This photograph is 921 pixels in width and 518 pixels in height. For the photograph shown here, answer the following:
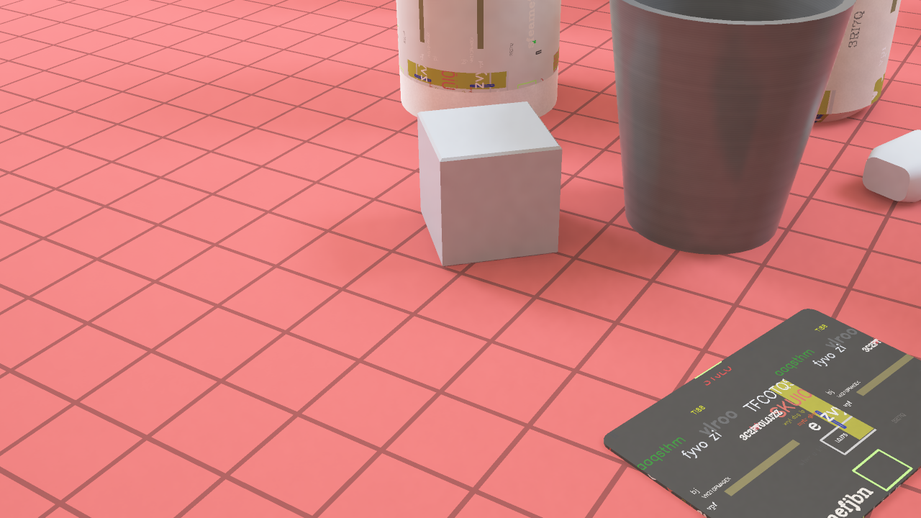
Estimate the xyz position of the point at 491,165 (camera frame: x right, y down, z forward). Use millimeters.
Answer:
(9, -27, 291)

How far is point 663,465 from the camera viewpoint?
229 millimetres

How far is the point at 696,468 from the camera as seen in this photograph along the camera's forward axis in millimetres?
228

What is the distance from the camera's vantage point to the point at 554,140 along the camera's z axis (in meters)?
0.297

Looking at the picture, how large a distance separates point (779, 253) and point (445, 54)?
0.147 meters

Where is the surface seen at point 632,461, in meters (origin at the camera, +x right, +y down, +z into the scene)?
(0.040, 0.047, 0.230)

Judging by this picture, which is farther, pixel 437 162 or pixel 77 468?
pixel 437 162

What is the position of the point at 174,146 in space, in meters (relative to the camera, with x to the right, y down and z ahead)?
(-0.109, -0.043, 0.384)

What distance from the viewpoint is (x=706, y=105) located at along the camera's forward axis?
27.9 cm

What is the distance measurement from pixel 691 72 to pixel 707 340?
0.073 m

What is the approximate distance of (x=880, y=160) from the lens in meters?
0.335

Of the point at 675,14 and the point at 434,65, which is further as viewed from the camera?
the point at 434,65

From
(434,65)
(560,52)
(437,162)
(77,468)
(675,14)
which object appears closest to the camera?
(77,468)

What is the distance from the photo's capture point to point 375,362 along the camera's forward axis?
10.44 inches

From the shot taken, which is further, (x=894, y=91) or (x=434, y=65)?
(x=894, y=91)

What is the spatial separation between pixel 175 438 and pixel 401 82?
21.0 centimetres

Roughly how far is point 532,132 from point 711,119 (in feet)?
0.173

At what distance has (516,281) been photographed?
298 millimetres

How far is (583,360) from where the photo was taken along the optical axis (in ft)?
0.869

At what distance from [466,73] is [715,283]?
0.452ft

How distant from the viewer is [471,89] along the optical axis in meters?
0.386

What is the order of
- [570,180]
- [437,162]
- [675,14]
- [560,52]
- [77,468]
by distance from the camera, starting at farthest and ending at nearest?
[560,52] > [570,180] > [437,162] > [675,14] > [77,468]
